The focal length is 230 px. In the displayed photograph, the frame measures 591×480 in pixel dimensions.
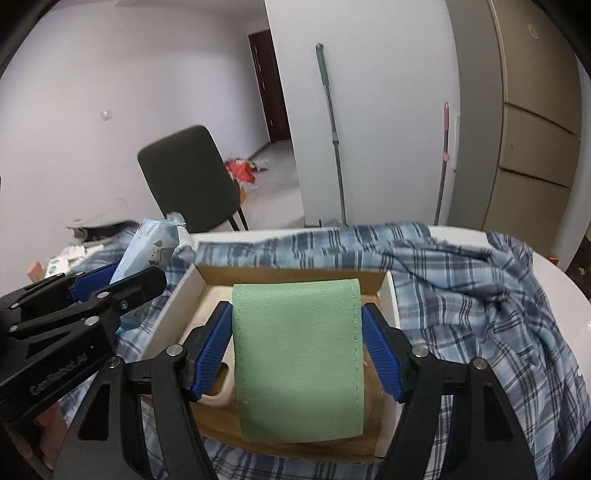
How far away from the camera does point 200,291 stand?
0.921 ft

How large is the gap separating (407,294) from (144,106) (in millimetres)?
2176

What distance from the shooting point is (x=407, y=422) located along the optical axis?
0.042 m

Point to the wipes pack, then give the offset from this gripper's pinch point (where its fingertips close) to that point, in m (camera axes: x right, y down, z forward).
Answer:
(151, 251), offset (-0.089, -0.033, -0.009)

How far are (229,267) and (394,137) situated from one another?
1.129 m

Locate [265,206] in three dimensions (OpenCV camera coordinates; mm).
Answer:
(-263, -364, 2056)

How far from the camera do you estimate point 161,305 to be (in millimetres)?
274

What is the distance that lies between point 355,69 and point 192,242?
1090 millimetres

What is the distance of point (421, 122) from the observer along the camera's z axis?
0.908 m

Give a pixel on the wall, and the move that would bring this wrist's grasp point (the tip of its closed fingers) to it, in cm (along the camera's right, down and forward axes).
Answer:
[382, 129], offset (45.4, -64.4, 87.4)

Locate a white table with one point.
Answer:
(562, 295)

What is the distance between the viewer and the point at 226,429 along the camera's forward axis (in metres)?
0.149

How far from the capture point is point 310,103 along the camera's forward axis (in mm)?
1015

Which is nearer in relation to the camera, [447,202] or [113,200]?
[447,202]

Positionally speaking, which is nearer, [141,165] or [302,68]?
[141,165]

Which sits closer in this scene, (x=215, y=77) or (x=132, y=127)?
(x=132, y=127)

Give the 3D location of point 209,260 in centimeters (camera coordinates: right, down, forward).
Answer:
(-12.9, 2.2, 33.0)

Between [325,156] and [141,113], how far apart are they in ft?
5.178

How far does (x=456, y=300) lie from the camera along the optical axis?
20.2cm

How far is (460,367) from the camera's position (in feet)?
0.201
